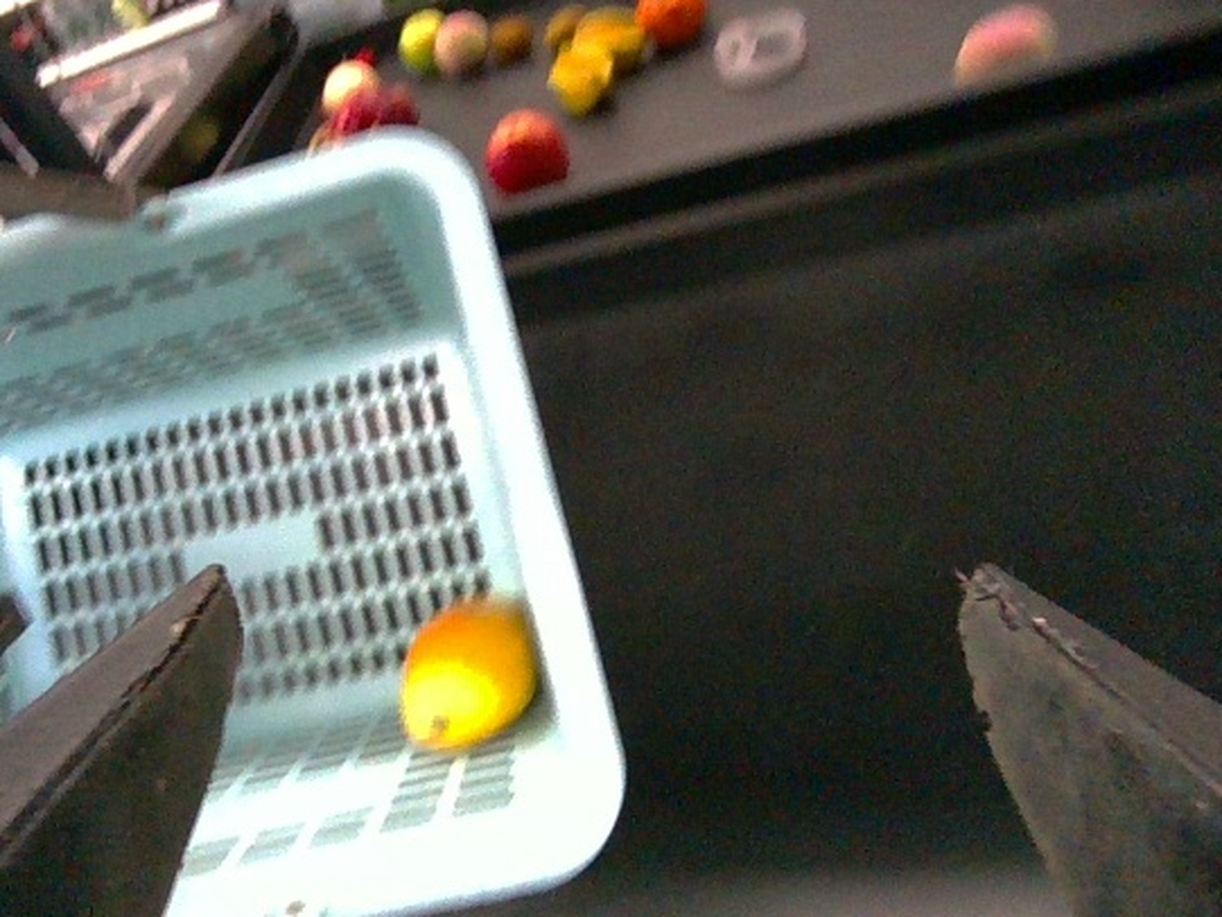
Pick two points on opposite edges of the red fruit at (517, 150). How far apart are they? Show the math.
Actual size ≈ 8.7 cm
Edge pixels: (486, 160), (562, 138)
Size in the image = √((562 − 486)² + (160 − 138)²) = 79 px
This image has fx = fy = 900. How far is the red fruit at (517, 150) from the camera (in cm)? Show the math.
Depth = focal length × actual size / size in the image = 900 × 8.7 / 79 = 99.1 cm
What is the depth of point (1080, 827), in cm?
8.0
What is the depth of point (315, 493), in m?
0.538
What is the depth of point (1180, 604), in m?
0.486
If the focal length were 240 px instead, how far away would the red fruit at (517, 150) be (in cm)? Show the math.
Depth = focal length × actual size / size in the image = 240 × 8.7 / 79 = 26.4 cm
